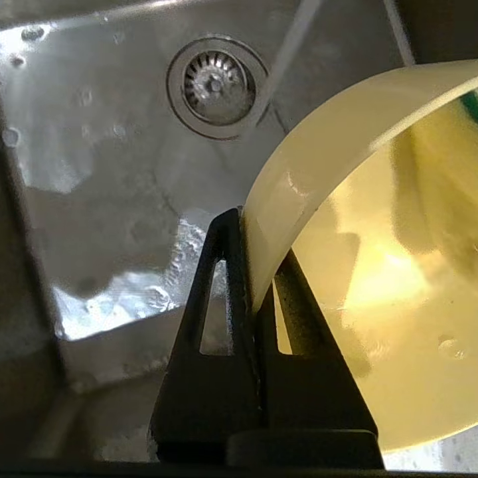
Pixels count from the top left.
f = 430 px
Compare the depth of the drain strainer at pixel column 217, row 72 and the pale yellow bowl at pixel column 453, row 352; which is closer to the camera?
The pale yellow bowl.
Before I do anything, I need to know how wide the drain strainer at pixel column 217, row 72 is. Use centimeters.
10.2 cm.
